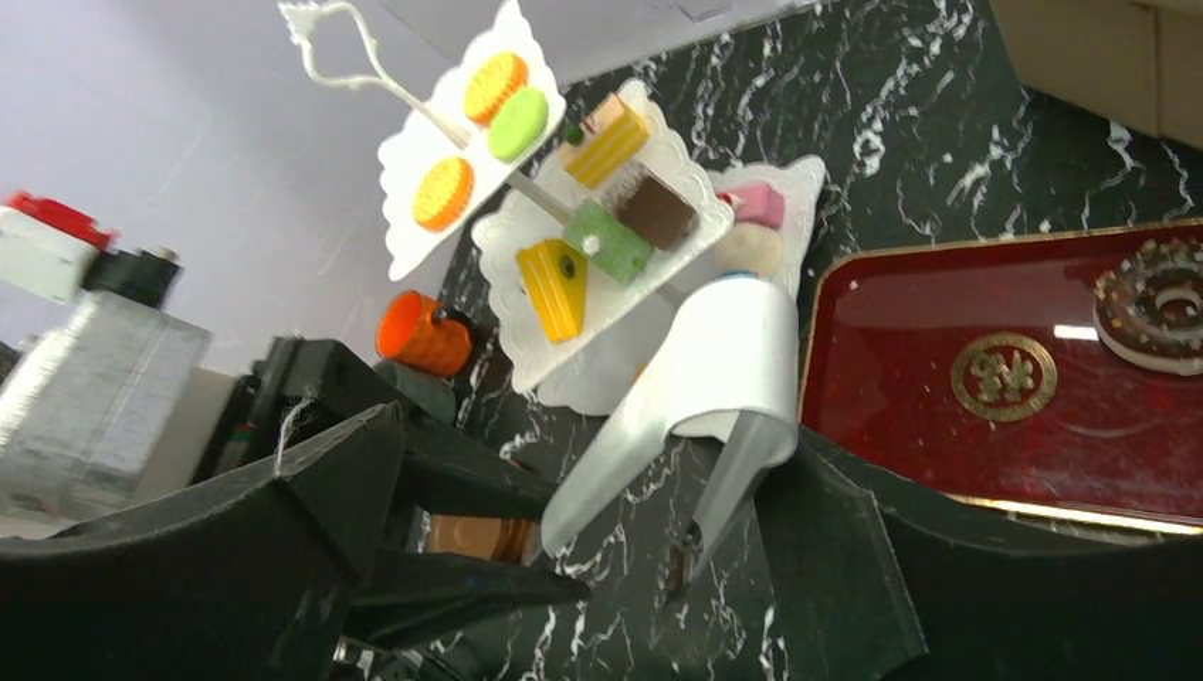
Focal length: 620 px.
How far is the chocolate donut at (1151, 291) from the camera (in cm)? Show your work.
Physical size: about 6.8 cm
Edges: (1149, 241), (1149, 368)
Apparent size = 368 - 241 = 127 px
Distance = focal length * physical size / apparent size = 620 * 6.8 / 127 = 33.2 cm
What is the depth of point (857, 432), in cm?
41.8
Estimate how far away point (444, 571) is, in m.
0.20
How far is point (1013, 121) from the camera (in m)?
0.43
